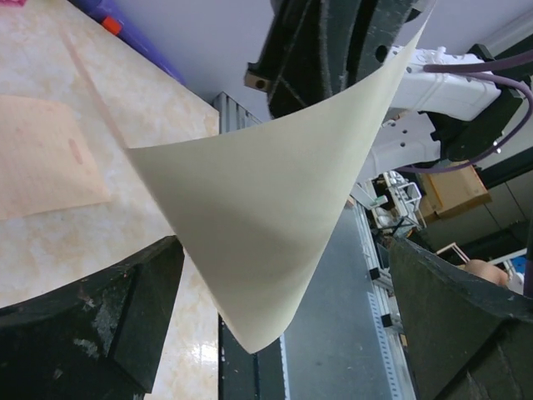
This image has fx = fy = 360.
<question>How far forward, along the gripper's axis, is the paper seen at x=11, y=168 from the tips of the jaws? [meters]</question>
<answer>0.178 m in the pointing direction.</answer>
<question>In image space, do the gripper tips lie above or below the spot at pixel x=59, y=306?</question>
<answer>In the image, the gripper tips are above the spot at pixel x=59, y=306.</answer>
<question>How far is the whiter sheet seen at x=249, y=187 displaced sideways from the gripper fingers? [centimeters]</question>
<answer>Roughly 1.1 cm to the left.</answer>
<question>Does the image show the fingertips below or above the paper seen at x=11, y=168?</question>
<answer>In the image, the fingertips are below the paper seen at x=11, y=168.</answer>
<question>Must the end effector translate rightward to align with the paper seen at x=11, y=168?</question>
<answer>no</answer>
